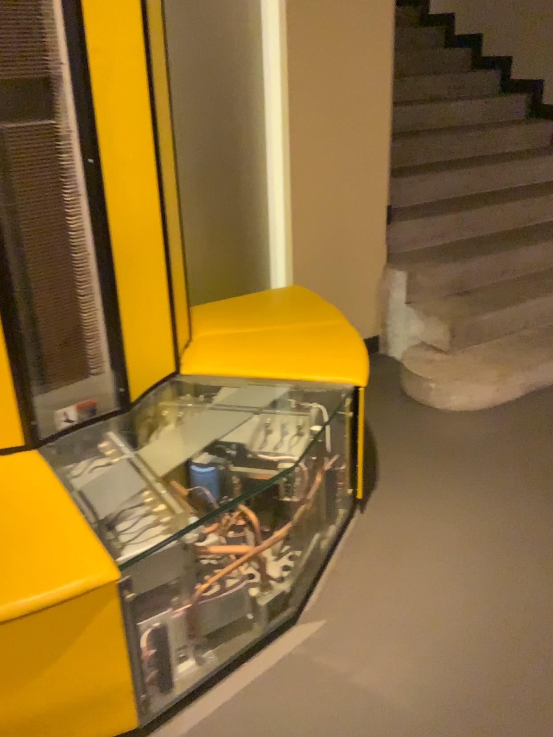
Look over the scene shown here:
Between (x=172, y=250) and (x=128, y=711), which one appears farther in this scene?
(x=172, y=250)

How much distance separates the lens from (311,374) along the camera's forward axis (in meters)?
2.23

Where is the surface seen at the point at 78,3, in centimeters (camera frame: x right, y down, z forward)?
(-46, -84, 162)

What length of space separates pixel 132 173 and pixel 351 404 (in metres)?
0.97

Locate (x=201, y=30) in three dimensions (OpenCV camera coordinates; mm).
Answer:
(-291, -1318, 2742)

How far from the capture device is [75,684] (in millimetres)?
1461

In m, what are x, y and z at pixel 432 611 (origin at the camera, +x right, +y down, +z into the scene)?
(0.43, 0.66, 1.97)

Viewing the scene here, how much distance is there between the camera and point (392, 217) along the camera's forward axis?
375cm

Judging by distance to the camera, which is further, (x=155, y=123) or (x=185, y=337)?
(x=185, y=337)

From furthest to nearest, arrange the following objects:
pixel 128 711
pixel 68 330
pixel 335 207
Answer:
pixel 335 207, pixel 68 330, pixel 128 711

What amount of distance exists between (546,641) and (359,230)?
1.97 m

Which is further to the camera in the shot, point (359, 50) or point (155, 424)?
point (359, 50)

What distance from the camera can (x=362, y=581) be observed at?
6.88 feet

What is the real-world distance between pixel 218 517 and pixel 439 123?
3695 millimetres

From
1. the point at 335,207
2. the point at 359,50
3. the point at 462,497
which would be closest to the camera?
the point at 462,497

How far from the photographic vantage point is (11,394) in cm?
182

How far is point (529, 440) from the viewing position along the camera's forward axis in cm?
277

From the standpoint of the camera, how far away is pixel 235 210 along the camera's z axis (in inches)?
122

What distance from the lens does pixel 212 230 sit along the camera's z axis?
121 inches

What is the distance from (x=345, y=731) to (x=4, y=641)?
78 centimetres

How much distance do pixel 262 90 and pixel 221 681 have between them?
88.6 inches

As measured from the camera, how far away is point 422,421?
2944 mm

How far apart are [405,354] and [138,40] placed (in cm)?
182
